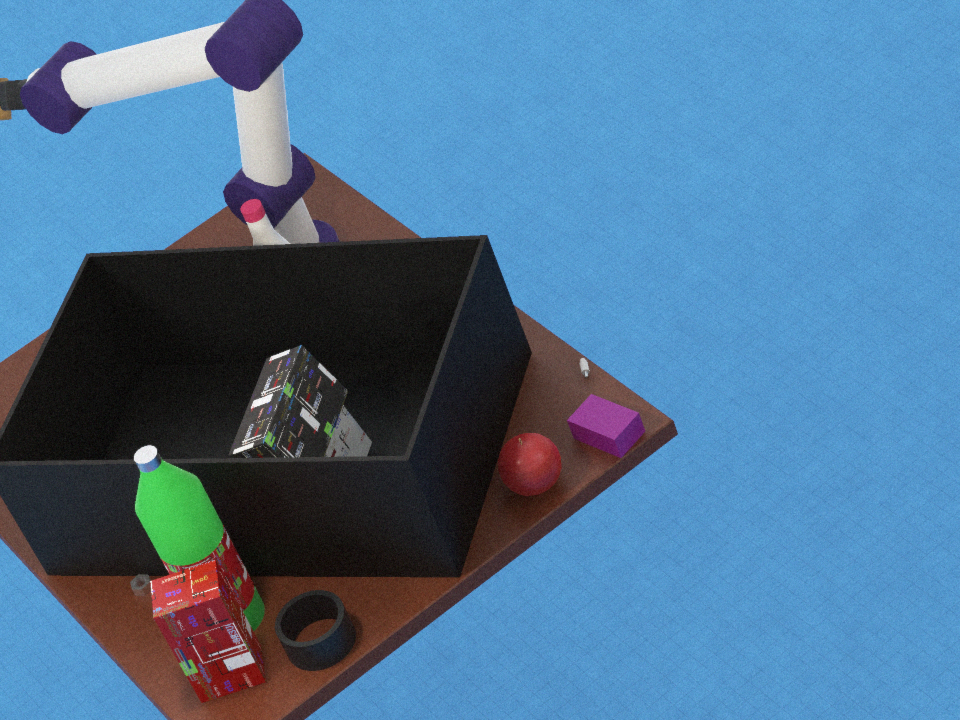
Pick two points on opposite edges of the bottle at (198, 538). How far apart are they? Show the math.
Physical size ≈ 8.5 cm
Edges: (161, 558), (223, 526)
Apparent size = sqrt((223 - 161)^2 + (558 - 526)^2) = 70 px
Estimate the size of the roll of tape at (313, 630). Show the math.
Physical size ≈ 8.8 cm
Edges: (283, 646), (347, 614)
Apparent size = sqrt((347 - 283)^2 + (646 - 614)^2) = 72 px
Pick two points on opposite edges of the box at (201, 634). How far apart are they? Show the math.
Physical size ≈ 10.1 cm
Edges: (172, 650), (243, 612)
Apparent size = sqrt((243 - 172)^2 + (650 - 612)^2) = 81 px
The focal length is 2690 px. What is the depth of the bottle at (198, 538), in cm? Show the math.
Distance = focal length * physical size / apparent size = 2690 * 8.5 / 70 = 326.6 cm
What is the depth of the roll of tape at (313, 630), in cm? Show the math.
Distance = focal length * physical size / apparent size = 2690 * 8.8 / 72 = 328.8 cm
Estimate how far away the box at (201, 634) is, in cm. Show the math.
Distance = focal length * physical size / apparent size = 2690 * 10.1 / 81 = 335.4 cm
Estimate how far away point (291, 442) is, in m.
3.405
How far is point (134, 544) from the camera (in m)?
3.529
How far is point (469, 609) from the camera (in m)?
4.476
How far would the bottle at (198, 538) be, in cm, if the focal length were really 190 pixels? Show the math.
Distance = focal length * physical size / apparent size = 190 * 8.5 / 70 = 23.1 cm
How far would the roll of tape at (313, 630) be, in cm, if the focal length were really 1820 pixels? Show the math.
Distance = focal length * physical size / apparent size = 1820 * 8.8 / 72 = 222.4 cm
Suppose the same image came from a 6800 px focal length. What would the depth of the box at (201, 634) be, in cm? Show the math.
Distance = focal length * physical size / apparent size = 6800 * 10.1 / 81 = 847.9 cm
